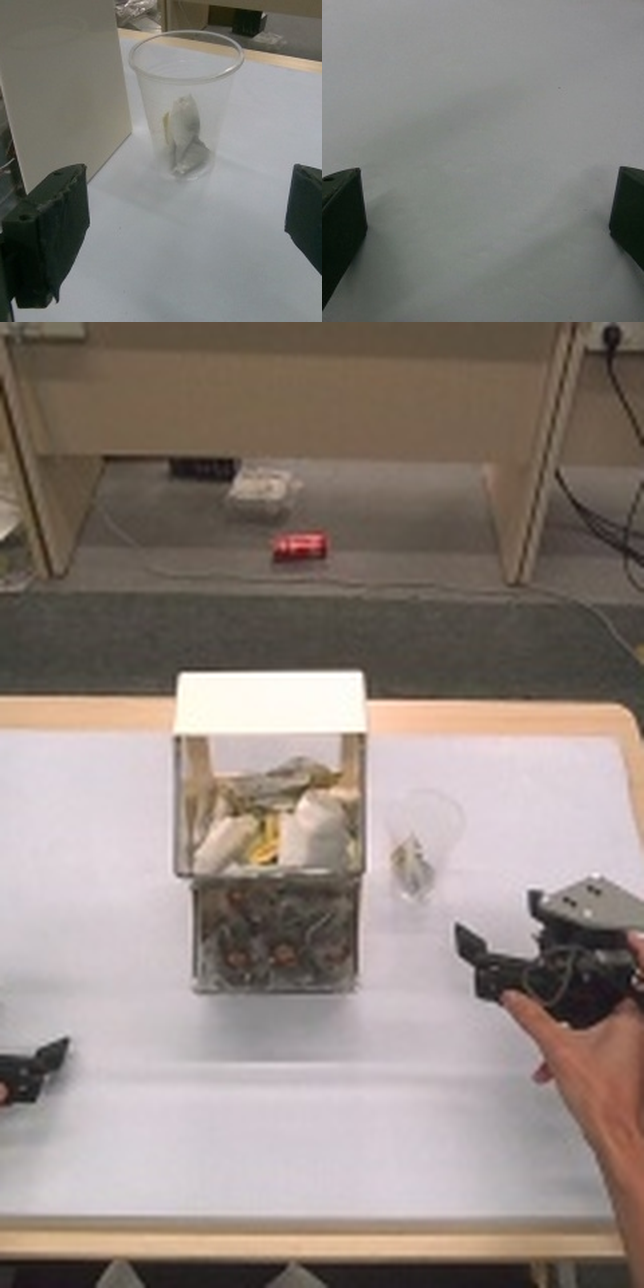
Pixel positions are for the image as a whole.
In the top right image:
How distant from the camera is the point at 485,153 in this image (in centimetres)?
15.1

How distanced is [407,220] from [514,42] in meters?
0.139

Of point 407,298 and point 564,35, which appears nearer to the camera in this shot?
point 407,298

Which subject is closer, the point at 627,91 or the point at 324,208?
the point at 324,208

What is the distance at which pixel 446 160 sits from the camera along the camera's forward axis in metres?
0.147

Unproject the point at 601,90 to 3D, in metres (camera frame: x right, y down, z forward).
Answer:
(0.072, -0.043, 0.181)

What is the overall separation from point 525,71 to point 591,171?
75mm

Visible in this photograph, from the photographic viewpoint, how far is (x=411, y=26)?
20.0 centimetres

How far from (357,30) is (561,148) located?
15.7 cm

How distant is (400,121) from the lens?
0.517 ft

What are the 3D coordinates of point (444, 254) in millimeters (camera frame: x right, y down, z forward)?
(-17, 40, 124)

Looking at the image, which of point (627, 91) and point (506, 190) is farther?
point (627, 91)

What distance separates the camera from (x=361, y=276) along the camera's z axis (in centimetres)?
11.5

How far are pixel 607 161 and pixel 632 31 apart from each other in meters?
0.119

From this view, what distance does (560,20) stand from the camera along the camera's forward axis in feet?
0.705

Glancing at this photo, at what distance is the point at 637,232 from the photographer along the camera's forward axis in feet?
0.305

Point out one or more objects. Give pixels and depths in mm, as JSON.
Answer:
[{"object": "plain white mat", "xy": [450, 86], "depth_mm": 173}]

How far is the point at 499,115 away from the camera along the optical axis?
0.540 ft
